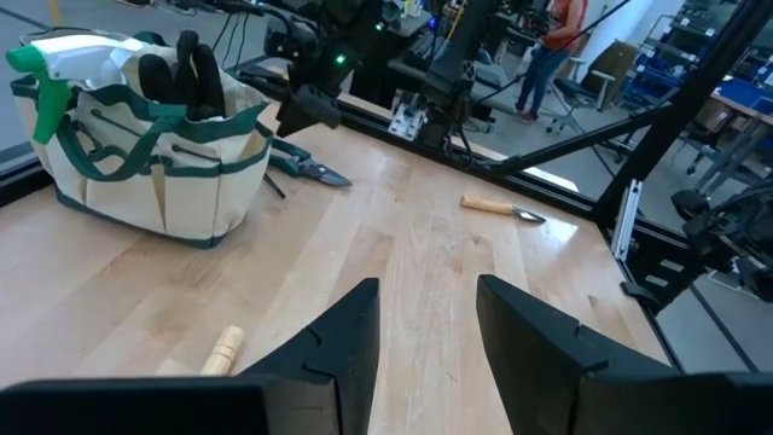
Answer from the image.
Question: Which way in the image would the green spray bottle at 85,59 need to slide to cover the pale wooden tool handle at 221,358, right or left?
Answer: Right

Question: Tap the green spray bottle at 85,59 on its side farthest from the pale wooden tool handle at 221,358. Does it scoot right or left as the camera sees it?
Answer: Right

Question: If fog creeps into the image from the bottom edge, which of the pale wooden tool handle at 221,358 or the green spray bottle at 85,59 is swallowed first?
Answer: The pale wooden tool handle

